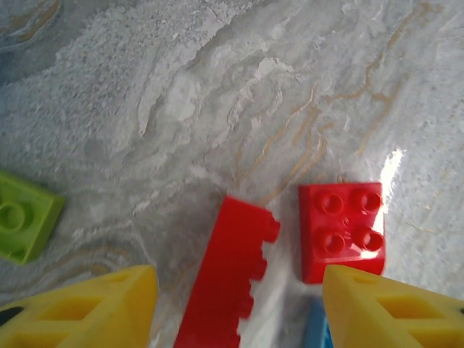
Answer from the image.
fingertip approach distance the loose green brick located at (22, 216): 0.036 m
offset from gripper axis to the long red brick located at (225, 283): 0.005 m to the left / 0.011 m down
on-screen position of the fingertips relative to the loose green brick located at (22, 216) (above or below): below
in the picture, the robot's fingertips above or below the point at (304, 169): below
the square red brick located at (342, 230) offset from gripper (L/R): 0.043 m to the right
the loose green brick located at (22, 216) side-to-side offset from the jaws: 0.097 m to the left
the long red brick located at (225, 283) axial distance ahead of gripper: 0.010 m
